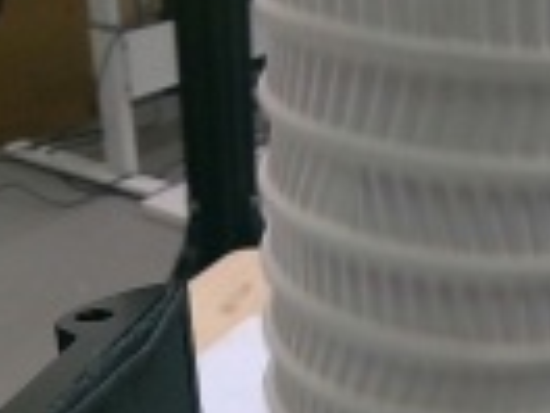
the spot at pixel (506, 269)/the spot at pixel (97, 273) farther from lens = The spot at pixel (97, 273).
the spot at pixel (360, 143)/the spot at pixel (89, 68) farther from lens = The spot at pixel (89, 68).
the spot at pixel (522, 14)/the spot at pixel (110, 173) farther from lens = The spot at pixel (110, 173).
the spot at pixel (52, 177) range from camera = 7.9 feet.
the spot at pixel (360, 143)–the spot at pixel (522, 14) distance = 0.1 feet.
